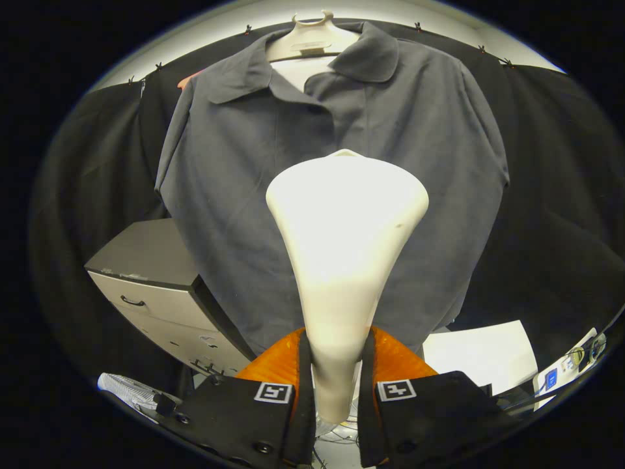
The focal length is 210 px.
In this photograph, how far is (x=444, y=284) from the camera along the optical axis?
0.272m

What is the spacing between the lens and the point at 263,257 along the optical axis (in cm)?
27.5

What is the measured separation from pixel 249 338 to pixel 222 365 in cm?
35.9

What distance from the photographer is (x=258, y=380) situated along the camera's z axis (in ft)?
0.230

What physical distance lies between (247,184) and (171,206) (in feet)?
0.422

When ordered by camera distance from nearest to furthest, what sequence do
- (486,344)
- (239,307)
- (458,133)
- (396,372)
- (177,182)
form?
(396,372), (458,133), (177,182), (239,307), (486,344)

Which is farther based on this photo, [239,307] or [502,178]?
[239,307]

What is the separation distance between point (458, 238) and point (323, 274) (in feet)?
0.763

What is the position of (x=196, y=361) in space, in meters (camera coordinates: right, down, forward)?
(-0.455, 0.527, 0.538)

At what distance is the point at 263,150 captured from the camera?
0.751ft

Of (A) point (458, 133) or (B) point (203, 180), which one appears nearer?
(A) point (458, 133)

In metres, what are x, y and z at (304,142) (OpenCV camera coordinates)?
(-0.012, -0.120, 0.217)

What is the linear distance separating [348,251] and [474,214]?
231 millimetres

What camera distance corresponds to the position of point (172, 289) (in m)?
0.339

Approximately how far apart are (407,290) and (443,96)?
32.2 centimetres

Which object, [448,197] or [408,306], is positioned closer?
[448,197]

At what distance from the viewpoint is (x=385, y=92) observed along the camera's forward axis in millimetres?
179

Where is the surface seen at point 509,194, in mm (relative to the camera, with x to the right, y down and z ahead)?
(958, -239, 664)

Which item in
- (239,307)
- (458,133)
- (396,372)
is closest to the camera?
(396,372)

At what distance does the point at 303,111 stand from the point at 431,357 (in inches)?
34.92

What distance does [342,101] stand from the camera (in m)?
0.190

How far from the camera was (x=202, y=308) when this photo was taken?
1.165ft

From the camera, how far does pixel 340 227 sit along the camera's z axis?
114 millimetres
